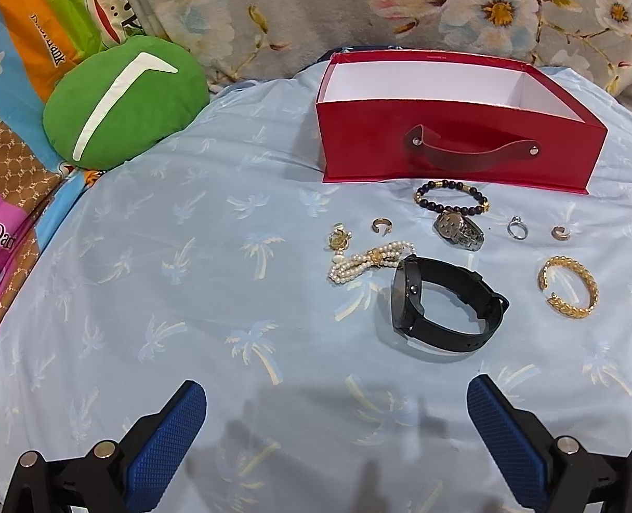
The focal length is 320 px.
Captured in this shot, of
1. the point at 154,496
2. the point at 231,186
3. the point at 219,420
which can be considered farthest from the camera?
the point at 231,186

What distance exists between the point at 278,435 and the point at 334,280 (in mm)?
123

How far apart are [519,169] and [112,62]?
0.742 meters

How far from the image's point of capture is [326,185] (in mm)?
340

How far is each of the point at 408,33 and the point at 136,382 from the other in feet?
2.329

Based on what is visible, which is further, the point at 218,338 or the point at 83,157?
the point at 83,157

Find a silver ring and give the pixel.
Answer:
[517, 228]

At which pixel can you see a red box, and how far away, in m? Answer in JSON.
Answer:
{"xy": [459, 157], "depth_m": 0.259}

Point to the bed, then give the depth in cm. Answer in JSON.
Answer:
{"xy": [168, 313], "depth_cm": 25.6}

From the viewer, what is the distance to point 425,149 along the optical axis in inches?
10.60

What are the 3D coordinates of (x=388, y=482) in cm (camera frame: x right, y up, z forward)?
(4.0, -12.7, 14.4)

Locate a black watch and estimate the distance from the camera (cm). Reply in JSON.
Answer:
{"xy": [443, 302], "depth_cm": 22.0}

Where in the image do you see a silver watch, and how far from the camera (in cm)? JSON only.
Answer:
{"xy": [459, 228], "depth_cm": 25.1}

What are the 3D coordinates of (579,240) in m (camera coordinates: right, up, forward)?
(0.257, 0.023, 0.235)

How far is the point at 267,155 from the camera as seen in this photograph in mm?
409

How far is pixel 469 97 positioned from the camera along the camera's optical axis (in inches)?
17.70

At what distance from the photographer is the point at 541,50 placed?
45.7cm

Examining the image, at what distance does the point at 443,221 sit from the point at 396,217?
44 mm

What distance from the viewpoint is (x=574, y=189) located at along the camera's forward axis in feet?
0.936

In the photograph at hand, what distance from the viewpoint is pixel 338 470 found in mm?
155

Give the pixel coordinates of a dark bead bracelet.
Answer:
(451, 197)

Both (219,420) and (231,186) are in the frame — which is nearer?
(219,420)

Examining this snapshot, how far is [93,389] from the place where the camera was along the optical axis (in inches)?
8.28
